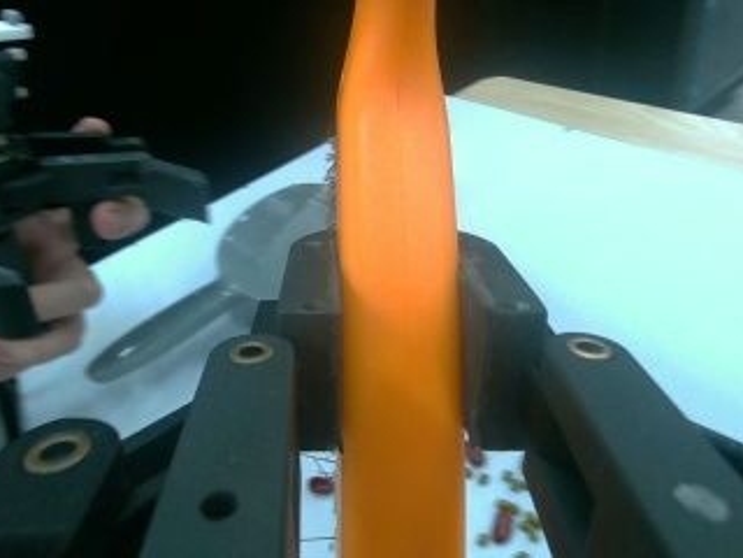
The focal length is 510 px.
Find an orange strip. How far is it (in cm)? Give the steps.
Pixel: (402, 498)
Opposite edges: (342, 279), (456, 278)
Apparent span = √((456 - 342)² + (279 - 278)²) = 114 px
Actual span ≈ 2.0 cm
Depth = focal length · actual span / apparent span = 510 · 2.0 / 114 = 8.9 cm
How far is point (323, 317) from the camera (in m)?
0.077
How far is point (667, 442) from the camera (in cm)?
5.6
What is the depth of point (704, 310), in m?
0.278
